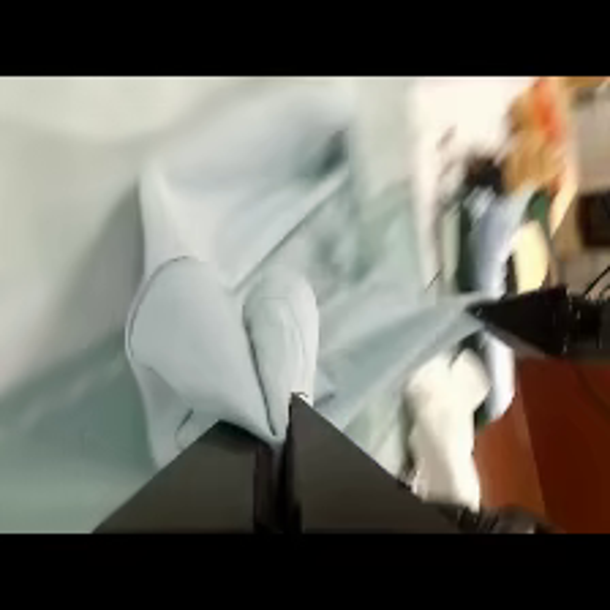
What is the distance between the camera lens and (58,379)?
36.7 centimetres

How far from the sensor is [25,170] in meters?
0.356

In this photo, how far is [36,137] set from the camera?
36.1cm

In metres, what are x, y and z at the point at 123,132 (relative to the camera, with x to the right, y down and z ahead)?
(-0.102, -0.117, 0.416)

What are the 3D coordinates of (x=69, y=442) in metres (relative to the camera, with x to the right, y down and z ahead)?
(-0.121, 0.072, 0.369)

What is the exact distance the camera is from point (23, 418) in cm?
34.8

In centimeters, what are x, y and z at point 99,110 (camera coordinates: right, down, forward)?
(-11.3, -12.6, 40.0)

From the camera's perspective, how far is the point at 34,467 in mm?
350

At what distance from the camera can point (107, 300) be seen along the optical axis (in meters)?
0.398

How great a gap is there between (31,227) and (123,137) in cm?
9.3

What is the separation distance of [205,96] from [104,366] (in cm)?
22.0

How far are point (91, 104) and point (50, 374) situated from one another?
163mm

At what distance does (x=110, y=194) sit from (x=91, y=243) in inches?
1.39

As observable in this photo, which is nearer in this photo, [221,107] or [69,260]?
[69,260]

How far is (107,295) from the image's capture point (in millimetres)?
398

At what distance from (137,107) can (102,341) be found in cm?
15.6

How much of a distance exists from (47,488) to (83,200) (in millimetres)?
166

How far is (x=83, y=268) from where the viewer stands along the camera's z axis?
0.386 meters

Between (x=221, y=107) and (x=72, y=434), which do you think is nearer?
(x=72, y=434)

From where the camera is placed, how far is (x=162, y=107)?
44.6 centimetres
